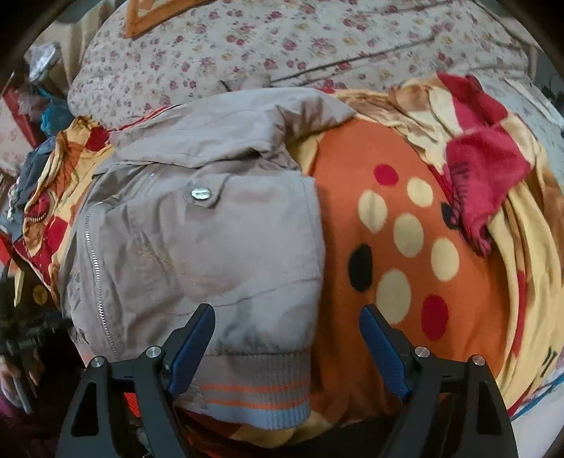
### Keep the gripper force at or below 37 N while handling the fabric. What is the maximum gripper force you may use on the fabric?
37 N

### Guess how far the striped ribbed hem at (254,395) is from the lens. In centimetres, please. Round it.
Looks like 11cm.

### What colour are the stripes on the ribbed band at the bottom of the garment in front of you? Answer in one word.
Orange

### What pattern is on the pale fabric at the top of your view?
small floral print

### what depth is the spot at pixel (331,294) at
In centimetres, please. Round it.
Maybe 15cm.

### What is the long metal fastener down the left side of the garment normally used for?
It is a zip, used to open and close the garment.

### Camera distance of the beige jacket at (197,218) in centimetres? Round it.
It's about 17cm away.

